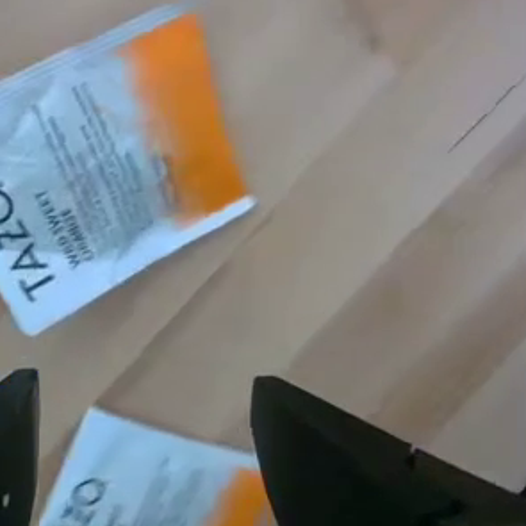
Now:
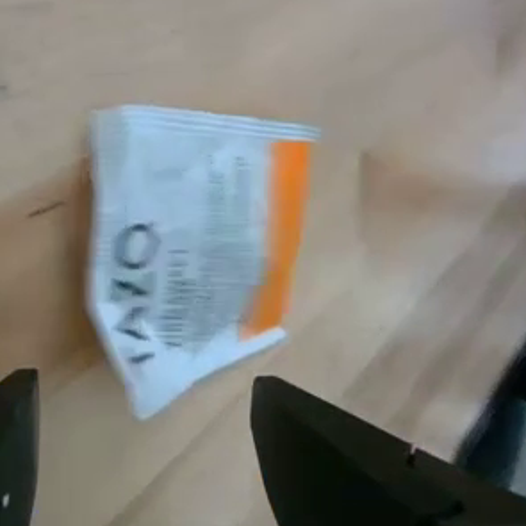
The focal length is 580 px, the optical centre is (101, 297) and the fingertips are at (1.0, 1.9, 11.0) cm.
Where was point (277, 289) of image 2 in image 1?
[215, 169]
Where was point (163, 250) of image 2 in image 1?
[23, 199]
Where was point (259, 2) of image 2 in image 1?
out of view
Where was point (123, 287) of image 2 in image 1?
[2, 237]
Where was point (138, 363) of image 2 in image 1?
[36, 288]
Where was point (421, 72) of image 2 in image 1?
out of view
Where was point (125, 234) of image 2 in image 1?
out of view
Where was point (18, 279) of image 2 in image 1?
out of view
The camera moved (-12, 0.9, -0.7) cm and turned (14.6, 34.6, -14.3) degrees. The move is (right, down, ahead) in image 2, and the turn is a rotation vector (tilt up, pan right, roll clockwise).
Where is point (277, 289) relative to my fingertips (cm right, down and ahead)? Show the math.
Match in image 1: (215, 169)
Lens distortion: small
Without the rotation = (215, 169) rotated by (-14.6, -34.6, 14.3) degrees = (-137, 306)
Shift in x = -137 − 277 = -414 px
Pixels from centre = -137 − 101 = -238 px
Depth = (focal length × move right − pixels from centre × move ahead) ÷ shift = (580 × (-12) − (-238) × (-0.7)) ÷ (-414) = (-6960 − 166.6) ÷ (-414) = -7126.6 ÷ (-414) = 17.2 cm
Right of the camera = (x − centre x) × depth ÷ focal length = (277 − 101) × 17.2 ÷ 580 = 5.2 cm
Down from the camera = (y − centre y) × depth ÷ focal length = (289 − 297) × 17.2 ÷ 580 = -0.2 cm
From the fingertips = (right, down, depth) − fingertips = (5.2, -0.2, 17.2) − (1.0, 1.9, 11.0) = (4.2, -2.1, 6.2) cm
Between the fingers? no
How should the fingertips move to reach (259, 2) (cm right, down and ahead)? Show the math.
Match in image 1: out of view, so can't triangulate
Depth ≈ 15.0 cm
Right of the camera = (x − centre x) × depth ÷ focal length = (259 − 101) × 15.0 ÷ 580 = 4.1 cm
Down from the camera = (y − centre y) × depth ÷ focal length = (2 − 297) × 15.0 ÷ 580 = -7.6 cm
From the fingertips = (right, down, depth) − fingertips = (4.1, -7.6, 15.0) − (1.0, 1.9, 11.0) = (3.1, -9.5, 4.0) cm
Between the fingers? no
